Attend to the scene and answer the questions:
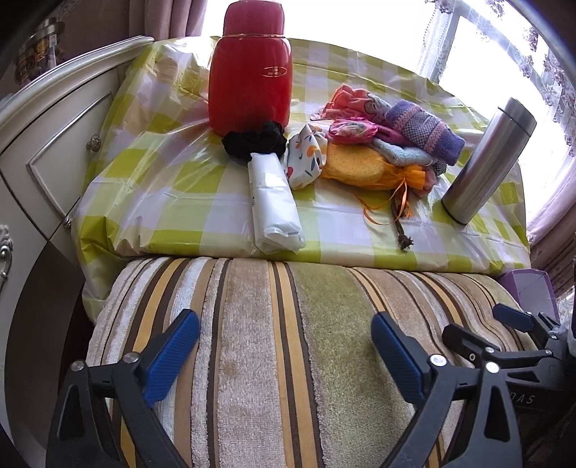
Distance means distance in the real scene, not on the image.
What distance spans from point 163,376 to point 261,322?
62 mm

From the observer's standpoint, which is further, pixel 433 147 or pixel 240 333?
pixel 433 147

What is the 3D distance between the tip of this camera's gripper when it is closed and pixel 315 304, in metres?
0.020

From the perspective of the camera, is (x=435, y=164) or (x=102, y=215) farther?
(x=435, y=164)

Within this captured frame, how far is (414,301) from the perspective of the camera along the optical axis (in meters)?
0.149

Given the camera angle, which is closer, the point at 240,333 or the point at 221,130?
the point at 240,333

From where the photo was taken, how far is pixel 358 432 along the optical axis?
70 millimetres

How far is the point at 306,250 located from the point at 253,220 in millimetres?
55

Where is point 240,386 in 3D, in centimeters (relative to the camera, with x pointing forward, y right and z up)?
(8.8, -2.0, -6.5)

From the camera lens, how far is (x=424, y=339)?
120 millimetres

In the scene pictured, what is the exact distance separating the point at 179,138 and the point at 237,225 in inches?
7.50

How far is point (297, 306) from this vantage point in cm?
12.9

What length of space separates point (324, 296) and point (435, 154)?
0.911 feet

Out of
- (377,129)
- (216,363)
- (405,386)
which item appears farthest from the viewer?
(377,129)

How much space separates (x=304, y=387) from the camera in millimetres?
89

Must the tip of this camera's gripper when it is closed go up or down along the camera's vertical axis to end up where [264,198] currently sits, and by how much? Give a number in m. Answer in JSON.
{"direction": "up", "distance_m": 0.080}

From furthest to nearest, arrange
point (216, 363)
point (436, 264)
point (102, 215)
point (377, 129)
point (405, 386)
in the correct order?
point (377, 129)
point (436, 264)
point (102, 215)
point (216, 363)
point (405, 386)

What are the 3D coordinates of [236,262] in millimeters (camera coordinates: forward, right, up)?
(173, -38, -11)

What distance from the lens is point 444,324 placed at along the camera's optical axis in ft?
0.438

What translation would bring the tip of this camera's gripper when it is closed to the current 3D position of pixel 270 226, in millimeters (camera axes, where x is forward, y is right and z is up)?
(45, -10, 52)

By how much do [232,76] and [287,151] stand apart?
0.138 m

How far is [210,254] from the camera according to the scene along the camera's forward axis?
199 millimetres

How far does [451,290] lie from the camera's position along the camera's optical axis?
0.554 ft

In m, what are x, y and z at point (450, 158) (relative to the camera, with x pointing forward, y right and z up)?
(0.234, 0.241, 0.131)

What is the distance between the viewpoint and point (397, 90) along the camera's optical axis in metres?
0.459

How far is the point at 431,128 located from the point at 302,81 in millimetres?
350

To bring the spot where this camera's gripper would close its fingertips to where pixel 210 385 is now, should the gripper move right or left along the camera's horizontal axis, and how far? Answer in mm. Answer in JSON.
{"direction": "left", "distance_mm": 35}
